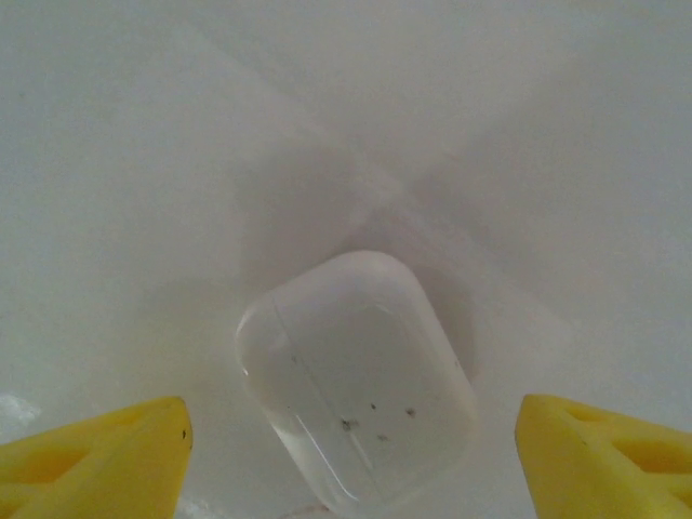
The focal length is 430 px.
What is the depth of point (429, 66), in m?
0.103
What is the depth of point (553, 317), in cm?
11.7
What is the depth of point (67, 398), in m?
0.104
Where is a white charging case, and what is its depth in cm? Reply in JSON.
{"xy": [357, 378], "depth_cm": 9.1}
